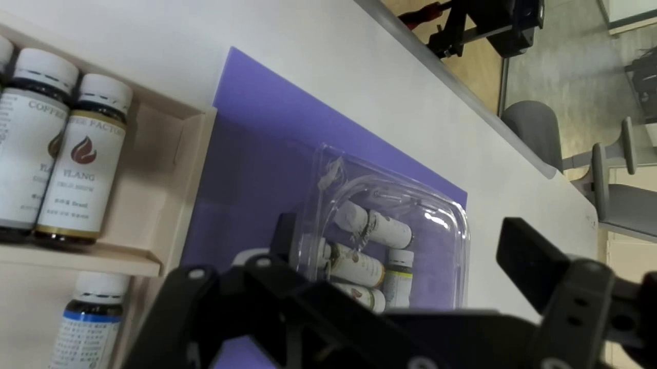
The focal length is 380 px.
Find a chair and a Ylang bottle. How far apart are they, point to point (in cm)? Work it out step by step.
Chair: at (544, 134), depth ≈ 155.0 cm
Ylang bottle: at (84, 173), depth ≈ 16.7 cm
Difference across the image ≈ 101.4 cm
Depth difference = 155.0 − 16.7 = 138.3 cm
Total distance = √(difference across the image² + depth difference²) = √(101.4² + 138.3²) = 171.5 cm
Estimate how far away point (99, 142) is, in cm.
17.1
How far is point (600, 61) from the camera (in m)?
4.314
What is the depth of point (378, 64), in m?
0.349
